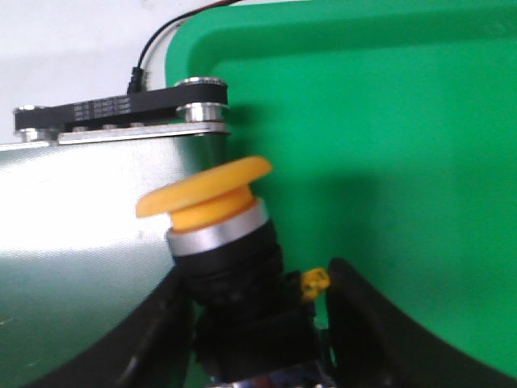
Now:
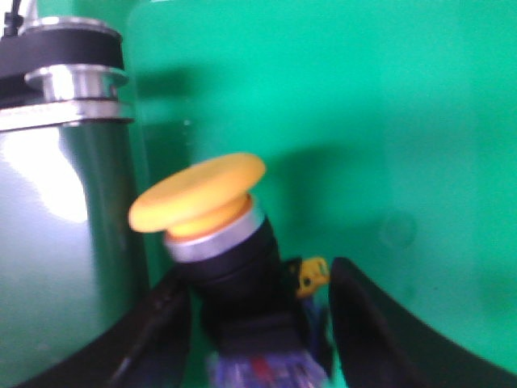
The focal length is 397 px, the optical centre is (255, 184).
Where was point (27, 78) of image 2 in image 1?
[178, 109]
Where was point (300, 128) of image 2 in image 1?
[323, 148]
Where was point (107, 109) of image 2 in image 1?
[219, 126]
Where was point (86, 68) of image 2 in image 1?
[210, 104]
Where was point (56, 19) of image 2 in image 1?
[197, 78]
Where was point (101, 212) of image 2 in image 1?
hidden
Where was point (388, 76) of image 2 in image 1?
[383, 116]
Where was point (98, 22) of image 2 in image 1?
[217, 79]
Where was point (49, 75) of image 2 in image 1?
[191, 108]
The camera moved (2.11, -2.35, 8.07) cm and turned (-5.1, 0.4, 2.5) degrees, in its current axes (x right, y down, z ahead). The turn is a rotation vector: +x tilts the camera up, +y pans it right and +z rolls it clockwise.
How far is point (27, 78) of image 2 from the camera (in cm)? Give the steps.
Same point in image 1: (178, 109)
Lens distortion: small
Corrected for the turn = (178, 109) rotated by (5.1, -0.4, -2.5) degrees = (169, 75)
Shift in x = 169 − 27 = 142 px
Pixels from centre = 169 − 255 = -86 px
Depth = (focal length × move right − pixels from centre × move ahead) / shift = (397 × 2.11 − (-86) × 8.07) / 142 = (837.67 − (-694.02)) / 142 = 1531.69 / 142 = 10.8 cm
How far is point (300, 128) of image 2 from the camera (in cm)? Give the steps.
Same point in image 1: (323, 148)
Lens distortion: small
Corrected for the turn = (323, 148) rotated by (5.1, -0.4, -2.5) degrees = (319, 109)
Shift in x = 319 − 300 = 19 px
Pixels from centre = 319 − 255 = 64 px
Depth = (focal length × move right − pixels from centre × move ahead) / shift = (397 × 2.11 − 64 × 8.07) / 19 = (837.67 − 516.48) / 19 = 321.19 / 19 = 16.9 cm
